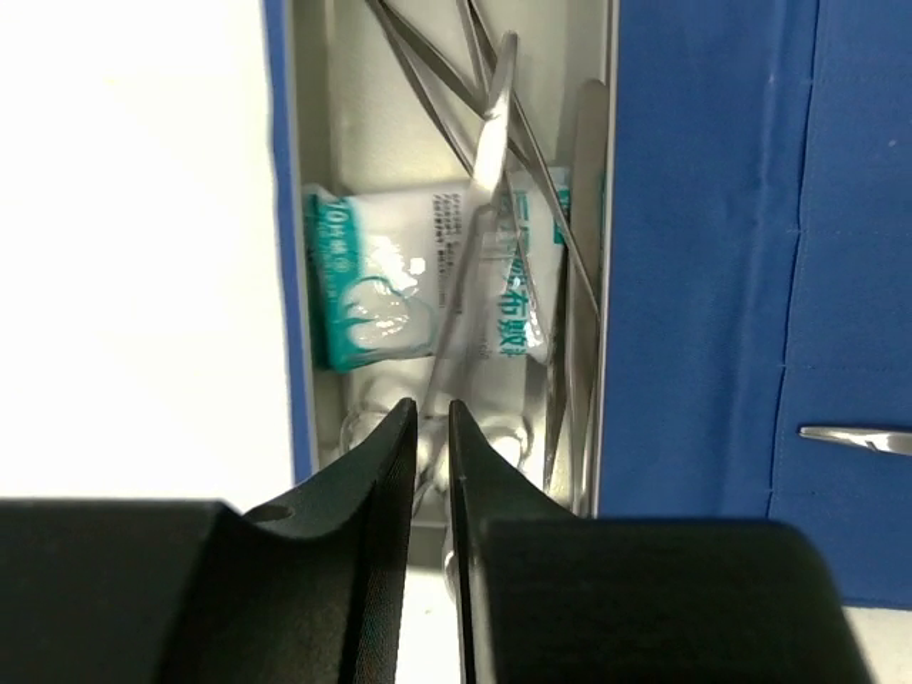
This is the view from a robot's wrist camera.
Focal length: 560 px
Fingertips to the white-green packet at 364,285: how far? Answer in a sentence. From the fingertips, the distance to the white-green packet at 364,285 comes to 4.4 centimetres.
